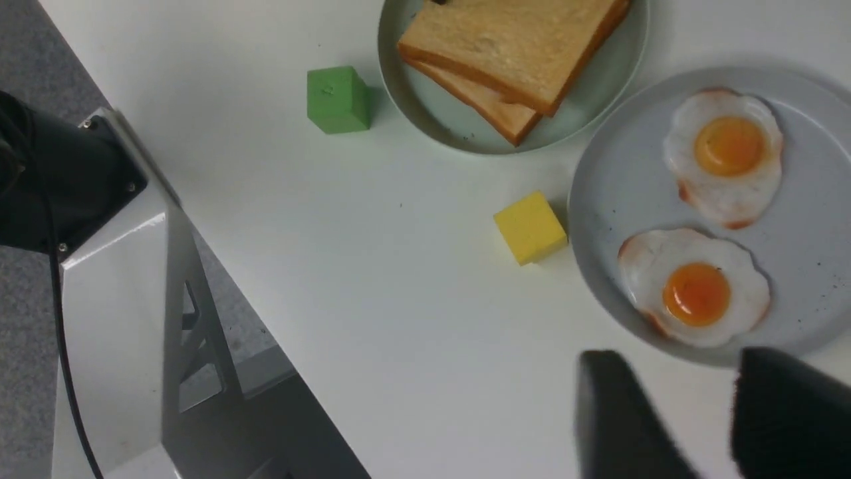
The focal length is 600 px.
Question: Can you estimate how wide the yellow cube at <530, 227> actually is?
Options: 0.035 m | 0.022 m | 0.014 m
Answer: 0.035 m

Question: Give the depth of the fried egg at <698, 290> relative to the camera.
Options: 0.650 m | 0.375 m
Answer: 0.375 m

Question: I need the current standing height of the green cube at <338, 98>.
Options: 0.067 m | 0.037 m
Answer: 0.037 m

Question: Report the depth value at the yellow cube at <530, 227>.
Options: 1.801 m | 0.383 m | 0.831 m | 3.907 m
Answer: 0.383 m

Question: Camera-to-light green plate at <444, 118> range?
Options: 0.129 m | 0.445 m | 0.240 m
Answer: 0.445 m

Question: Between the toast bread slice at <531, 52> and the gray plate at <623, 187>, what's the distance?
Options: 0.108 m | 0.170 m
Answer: 0.108 m

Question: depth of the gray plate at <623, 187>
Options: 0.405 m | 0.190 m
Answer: 0.405 m

